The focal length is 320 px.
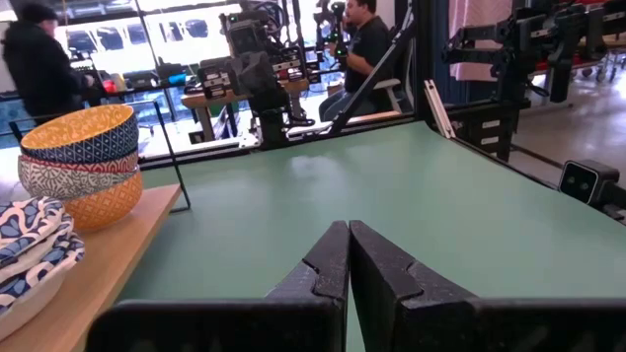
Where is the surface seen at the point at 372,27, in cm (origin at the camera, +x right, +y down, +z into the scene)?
(32.8, -81.6, 174.7)

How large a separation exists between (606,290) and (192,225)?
513 mm

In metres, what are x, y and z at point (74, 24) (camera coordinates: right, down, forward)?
(-2.033, -1.297, 2.738)

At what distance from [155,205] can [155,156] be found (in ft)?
1.203

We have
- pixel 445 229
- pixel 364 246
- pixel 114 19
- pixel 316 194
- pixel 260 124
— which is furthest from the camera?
pixel 114 19

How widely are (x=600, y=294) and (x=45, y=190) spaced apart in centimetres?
57.1

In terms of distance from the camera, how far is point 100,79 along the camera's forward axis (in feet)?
7.856

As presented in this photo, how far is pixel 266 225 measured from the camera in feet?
1.564

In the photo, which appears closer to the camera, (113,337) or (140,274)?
(113,337)

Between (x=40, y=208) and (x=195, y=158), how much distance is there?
1.492 ft

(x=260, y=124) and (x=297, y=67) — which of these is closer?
(x=297, y=67)

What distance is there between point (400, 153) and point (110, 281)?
554 millimetres

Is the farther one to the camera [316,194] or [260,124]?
[260,124]

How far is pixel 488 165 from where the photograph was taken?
0.574 m

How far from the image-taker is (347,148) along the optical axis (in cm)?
74.8

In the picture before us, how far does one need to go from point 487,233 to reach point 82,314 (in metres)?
0.434

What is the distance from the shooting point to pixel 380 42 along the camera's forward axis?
5.736ft

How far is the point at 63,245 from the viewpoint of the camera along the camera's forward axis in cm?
27.7

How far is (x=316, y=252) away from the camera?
8.0 cm

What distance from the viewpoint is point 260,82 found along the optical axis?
54.3cm

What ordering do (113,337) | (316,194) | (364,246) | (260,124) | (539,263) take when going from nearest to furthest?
(113,337)
(364,246)
(539,263)
(316,194)
(260,124)

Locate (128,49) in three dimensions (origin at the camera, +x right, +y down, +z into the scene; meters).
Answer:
(-1.640, -1.126, 2.855)

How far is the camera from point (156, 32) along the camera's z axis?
284.4 centimetres
